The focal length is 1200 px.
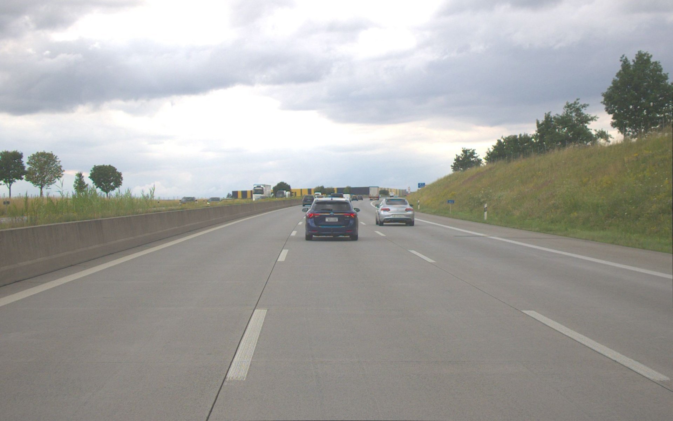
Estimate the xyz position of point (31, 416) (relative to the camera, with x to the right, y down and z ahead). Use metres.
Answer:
(-2.07, 1.42, 8.19)

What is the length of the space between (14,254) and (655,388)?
13470mm

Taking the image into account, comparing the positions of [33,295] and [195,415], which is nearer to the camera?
[195,415]

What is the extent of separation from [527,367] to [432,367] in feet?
2.74

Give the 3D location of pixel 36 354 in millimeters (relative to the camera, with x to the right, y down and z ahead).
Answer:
(-2816, 1390, 11351)

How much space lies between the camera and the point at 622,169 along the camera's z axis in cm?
7088

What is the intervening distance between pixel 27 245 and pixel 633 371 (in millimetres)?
13616

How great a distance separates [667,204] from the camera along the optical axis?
4808 cm

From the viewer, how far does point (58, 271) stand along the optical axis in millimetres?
23340

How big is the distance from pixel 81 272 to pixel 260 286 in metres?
4.92

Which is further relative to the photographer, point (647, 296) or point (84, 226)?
point (84, 226)

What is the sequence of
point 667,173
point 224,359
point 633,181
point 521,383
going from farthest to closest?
point 633,181 → point 667,173 → point 224,359 → point 521,383

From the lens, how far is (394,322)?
14239mm

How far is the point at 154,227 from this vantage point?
37412mm

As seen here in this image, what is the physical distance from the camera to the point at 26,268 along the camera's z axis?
20.8m

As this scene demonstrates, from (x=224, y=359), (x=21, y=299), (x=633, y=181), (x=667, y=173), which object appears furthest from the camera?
(x=633, y=181)

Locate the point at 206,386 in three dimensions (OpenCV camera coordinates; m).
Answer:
(-1.01, 1.41, 9.49)

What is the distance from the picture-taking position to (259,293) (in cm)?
1853

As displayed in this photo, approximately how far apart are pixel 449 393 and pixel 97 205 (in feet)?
76.7

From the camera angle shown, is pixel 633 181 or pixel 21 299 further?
pixel 633 181

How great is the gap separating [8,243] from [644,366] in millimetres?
12431

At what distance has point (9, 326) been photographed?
1380 cm

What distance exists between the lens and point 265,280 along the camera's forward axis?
21201mm
